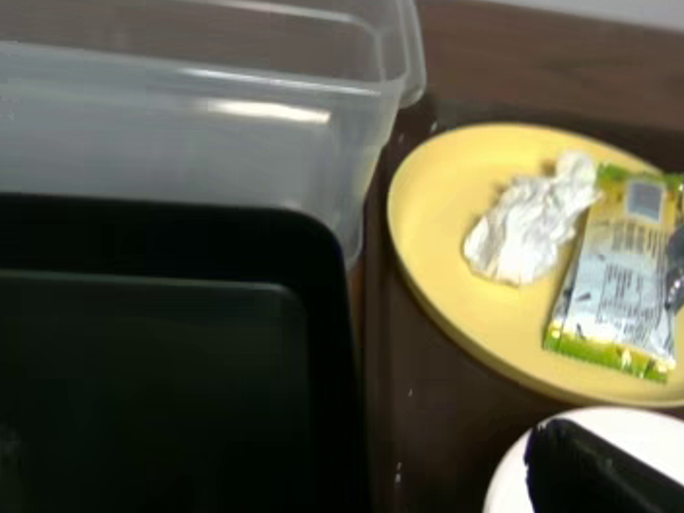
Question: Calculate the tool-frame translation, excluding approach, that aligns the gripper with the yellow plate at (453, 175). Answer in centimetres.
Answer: It's 10.1 cm right and 5.6 cm down in the gripper's frame.

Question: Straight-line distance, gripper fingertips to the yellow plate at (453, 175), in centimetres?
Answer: Close to 28.8 cm.

